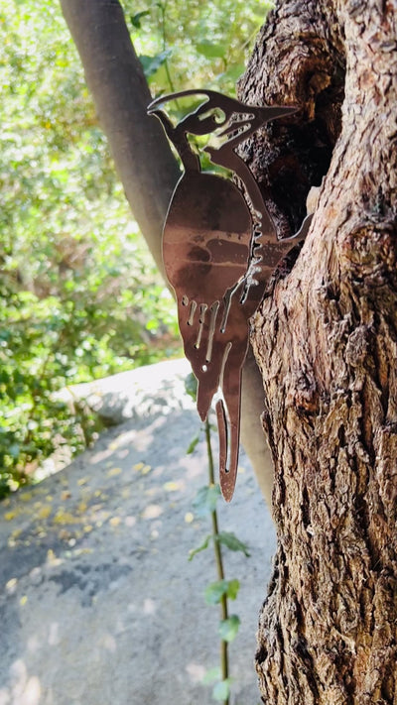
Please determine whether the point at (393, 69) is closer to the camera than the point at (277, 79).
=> Yes.
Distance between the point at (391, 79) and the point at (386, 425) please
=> The estimated distance from the point at (386, 425) to the point at (391, 79) is 17.3 cm.
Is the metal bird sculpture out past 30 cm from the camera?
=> Yes.
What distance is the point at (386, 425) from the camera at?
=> The depth of the point at (386, 425) is 53.9 cm.
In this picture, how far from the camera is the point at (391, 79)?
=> The point at (391, 79) sits 51.4 cm from the camera.
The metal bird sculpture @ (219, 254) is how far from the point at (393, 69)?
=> In the real scene, the point at (393, 69) and the metal bird sculpture @ (219, 254) are separated by 13.9 cm, point to point.
